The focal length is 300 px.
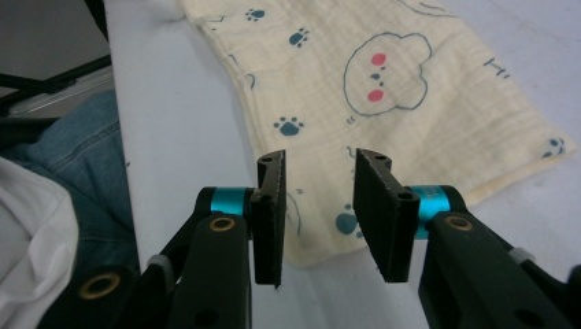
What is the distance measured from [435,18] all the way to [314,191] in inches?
4.73

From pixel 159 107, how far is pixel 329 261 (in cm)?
15.7

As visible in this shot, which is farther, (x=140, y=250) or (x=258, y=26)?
(x=258, y=26)

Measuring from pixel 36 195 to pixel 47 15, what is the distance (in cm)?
181.8

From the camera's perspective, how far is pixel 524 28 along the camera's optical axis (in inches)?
7.01

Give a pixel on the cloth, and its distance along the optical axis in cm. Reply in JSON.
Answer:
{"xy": [382, 88], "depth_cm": 17.4}

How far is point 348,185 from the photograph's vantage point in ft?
0.497

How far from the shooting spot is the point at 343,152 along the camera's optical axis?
16.1 centimetres

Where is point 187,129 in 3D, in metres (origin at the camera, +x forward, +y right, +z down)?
(0.194, -0.067, -0.023)

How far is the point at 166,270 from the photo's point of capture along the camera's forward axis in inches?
2.48

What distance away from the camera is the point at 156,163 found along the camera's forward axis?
18.6cm

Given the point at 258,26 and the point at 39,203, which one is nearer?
the point at 258,26

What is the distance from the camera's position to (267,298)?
5.25 inches

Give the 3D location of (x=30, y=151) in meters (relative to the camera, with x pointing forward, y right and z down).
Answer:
(0.315, -0.276, -0.013)

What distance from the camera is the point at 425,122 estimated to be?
0.518 feet

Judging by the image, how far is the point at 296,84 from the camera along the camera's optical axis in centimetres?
19.1

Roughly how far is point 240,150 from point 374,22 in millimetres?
118

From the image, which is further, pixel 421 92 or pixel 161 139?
pixel 161 139
